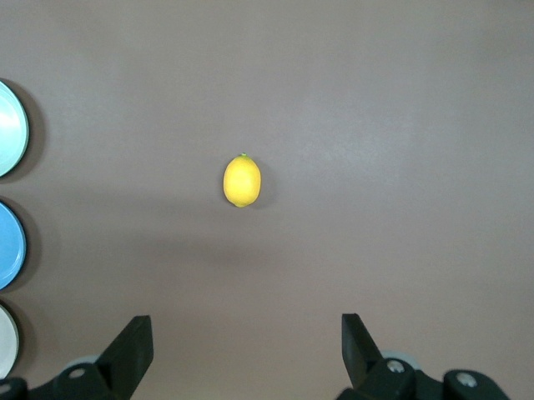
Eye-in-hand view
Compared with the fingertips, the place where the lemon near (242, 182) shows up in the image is higher.
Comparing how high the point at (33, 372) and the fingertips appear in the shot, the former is lower.
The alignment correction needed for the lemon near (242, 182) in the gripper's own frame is 3.0 centimeters to the left and 4.7 centimeters up.
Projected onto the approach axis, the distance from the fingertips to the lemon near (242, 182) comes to 37.7 centimeters.
